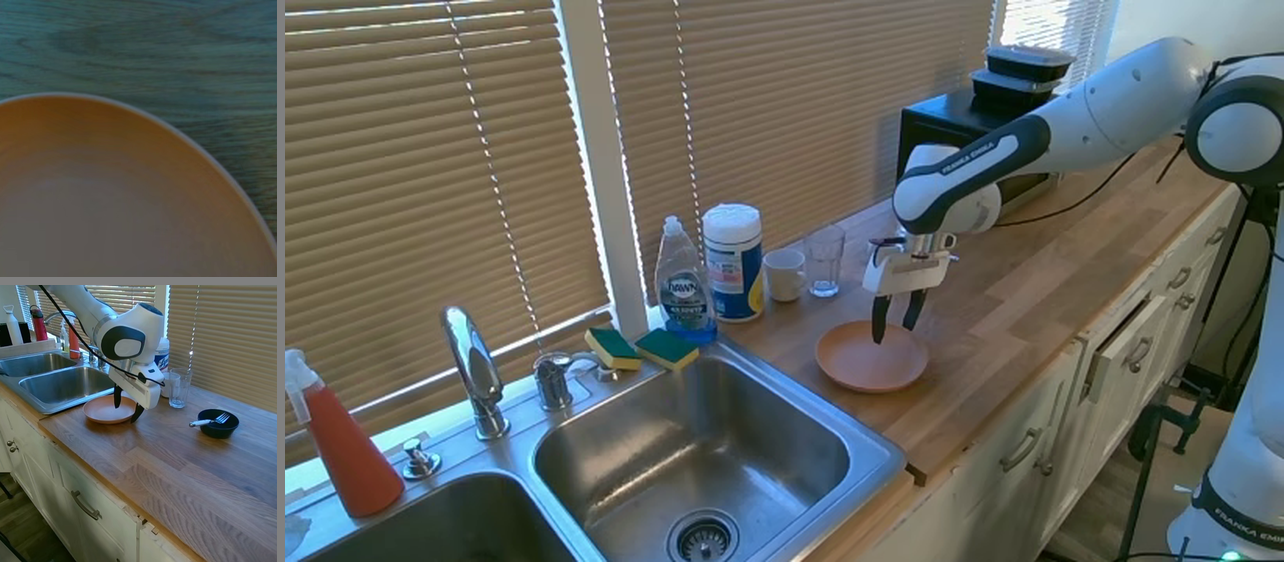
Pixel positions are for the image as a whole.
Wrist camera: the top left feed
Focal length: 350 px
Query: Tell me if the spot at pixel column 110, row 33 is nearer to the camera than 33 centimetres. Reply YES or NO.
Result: YES
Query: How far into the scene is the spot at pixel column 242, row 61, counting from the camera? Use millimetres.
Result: approximately 162 millimetres
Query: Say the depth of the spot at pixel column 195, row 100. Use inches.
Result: approximately 7 inches
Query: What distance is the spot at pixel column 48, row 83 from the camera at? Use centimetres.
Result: approximately 18 centimetres
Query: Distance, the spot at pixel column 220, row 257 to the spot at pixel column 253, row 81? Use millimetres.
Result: approximately 79 millimetres
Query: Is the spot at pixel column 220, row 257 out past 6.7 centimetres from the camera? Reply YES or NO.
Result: YES
